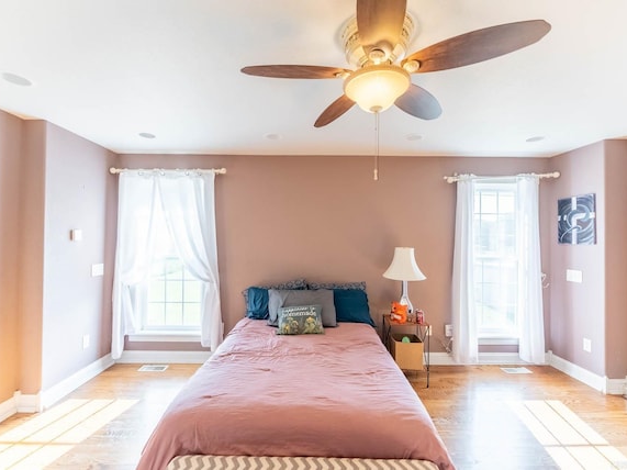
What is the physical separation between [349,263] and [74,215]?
2.78m

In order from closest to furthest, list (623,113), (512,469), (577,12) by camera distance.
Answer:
(577,12), (512,469), (623,113)

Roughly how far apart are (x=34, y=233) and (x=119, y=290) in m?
1.09

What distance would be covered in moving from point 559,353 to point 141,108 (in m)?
4.74

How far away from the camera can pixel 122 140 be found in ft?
10.3

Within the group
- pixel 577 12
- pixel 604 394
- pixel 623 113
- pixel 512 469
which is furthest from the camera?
pixel 604 394

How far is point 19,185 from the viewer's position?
2.54m

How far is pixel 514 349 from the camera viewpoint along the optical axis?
3668 mm

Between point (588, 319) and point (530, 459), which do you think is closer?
point (530, 459)

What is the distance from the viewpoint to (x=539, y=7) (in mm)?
1363

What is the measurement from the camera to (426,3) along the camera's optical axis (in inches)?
53.2

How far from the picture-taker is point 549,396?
2916mm

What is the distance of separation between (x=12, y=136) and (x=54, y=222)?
0.73 m

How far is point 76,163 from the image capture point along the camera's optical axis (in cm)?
296

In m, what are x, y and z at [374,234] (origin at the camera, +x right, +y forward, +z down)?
(0.69, 3.60, -0.01)

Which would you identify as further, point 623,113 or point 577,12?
point 623,113

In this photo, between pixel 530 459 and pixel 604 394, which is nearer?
pixel 530 459

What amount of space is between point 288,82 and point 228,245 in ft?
6.81

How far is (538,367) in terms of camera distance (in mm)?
3579

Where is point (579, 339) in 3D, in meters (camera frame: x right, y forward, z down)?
(2.71, 3.31, 1.07)

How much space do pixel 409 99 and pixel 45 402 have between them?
3559 mm

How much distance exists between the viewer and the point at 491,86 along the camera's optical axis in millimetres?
2043

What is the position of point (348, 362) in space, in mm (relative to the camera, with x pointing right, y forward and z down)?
(230, 2113, 848)
